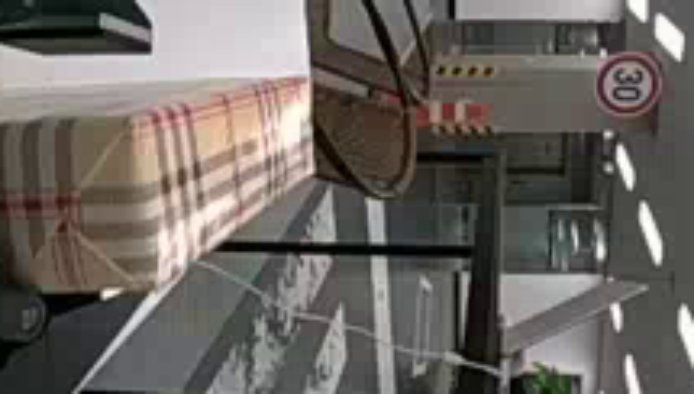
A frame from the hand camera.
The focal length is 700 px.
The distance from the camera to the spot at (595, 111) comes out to 794 cm.
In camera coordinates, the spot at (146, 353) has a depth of 220 cm.
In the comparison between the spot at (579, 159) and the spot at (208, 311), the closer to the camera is the spot at (208, 311).
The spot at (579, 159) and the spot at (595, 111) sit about 468 cm from each other.
